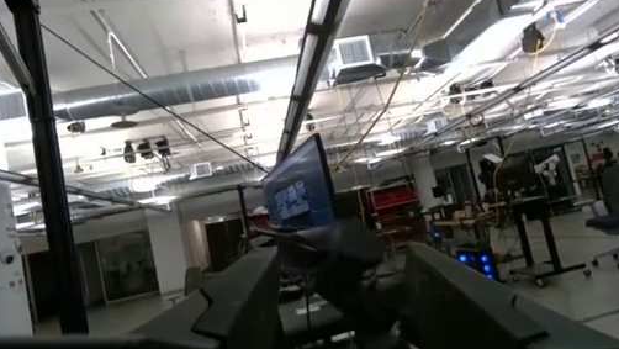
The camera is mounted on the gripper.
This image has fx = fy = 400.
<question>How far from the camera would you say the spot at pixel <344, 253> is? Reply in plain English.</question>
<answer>In camera coordinates, the spot at pixel <344, 253> has a depth of 50 centimetres.</answer>
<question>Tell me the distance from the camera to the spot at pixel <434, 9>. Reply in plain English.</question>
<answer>The photo places the spot at pixel <434, 9> at a depth of 364 centimetres.</answer>
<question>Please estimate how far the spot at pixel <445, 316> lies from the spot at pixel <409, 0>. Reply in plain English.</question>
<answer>The 3D distance between the spot at pixel <445, 316> and the spot at pixel <409, 0> comes to 380 centimetres.</answer>
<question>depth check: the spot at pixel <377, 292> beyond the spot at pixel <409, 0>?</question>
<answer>No</answer>
